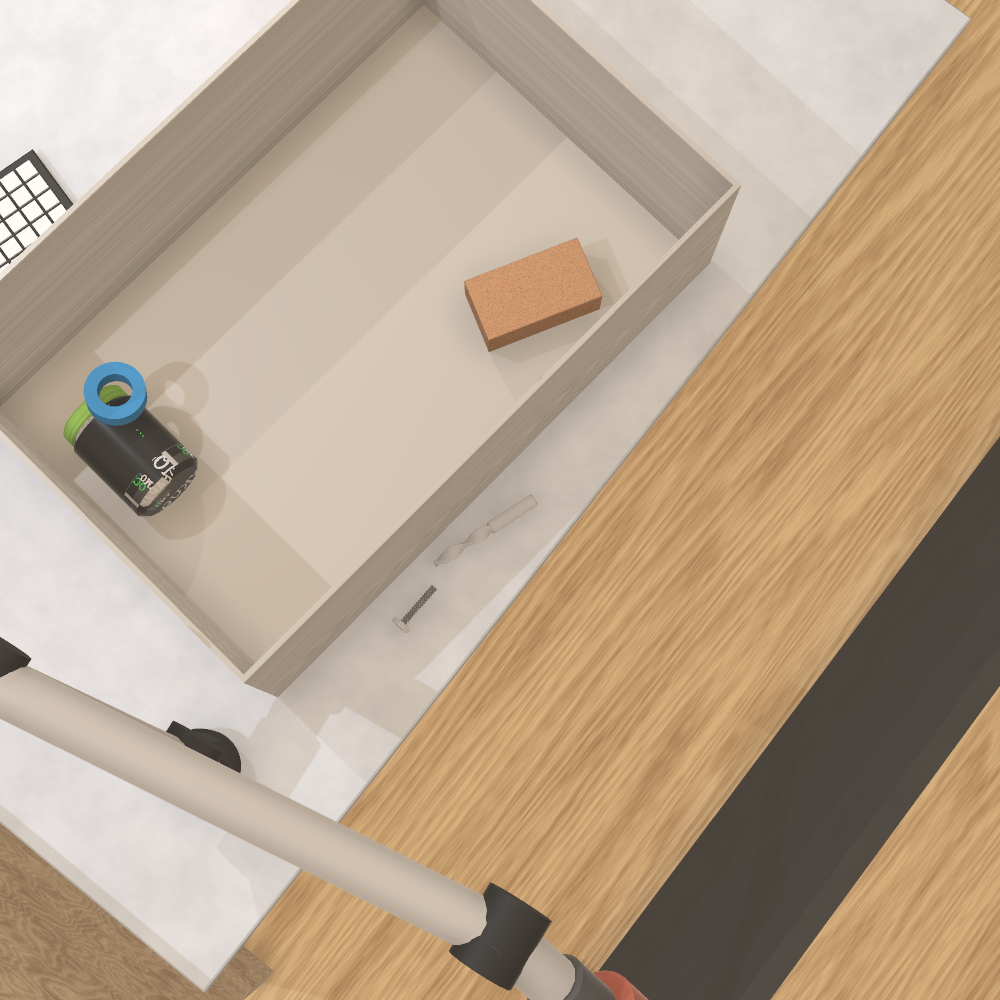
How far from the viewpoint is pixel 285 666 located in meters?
1.492

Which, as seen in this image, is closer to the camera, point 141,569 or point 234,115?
point 141,569

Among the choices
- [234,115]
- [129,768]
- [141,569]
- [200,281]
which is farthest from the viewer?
[200,281]

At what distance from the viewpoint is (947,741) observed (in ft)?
4.609

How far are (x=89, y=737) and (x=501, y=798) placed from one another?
3.905ft

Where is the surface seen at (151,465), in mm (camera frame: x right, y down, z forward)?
(-322, -32, 1557)

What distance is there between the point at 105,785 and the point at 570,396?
574 mm

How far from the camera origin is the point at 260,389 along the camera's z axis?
164.8 cm

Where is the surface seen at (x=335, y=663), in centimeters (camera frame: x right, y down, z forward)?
(-15.7, 15.6, 160.6)

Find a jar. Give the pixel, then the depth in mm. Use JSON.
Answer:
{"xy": [132, 455], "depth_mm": 1558}

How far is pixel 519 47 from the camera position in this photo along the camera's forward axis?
1.599m

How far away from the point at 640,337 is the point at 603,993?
0.657 metres

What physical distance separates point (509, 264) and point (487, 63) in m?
0.232

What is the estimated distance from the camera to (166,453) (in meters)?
1.565

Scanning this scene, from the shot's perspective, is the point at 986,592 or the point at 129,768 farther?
the point at 986,592

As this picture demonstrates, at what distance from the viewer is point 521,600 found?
7.798 ft

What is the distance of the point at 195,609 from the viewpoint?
5.200 ft

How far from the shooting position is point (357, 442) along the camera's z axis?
163.9 cm
